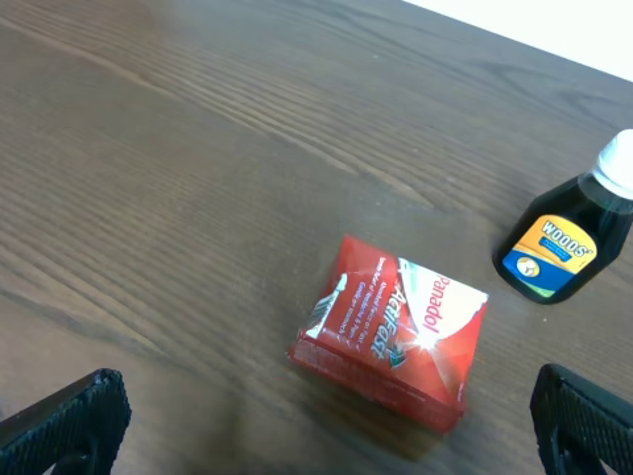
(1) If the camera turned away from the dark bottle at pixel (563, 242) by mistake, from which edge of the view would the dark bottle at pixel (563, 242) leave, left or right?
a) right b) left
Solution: a
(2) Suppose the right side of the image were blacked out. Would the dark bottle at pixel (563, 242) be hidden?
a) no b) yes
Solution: b
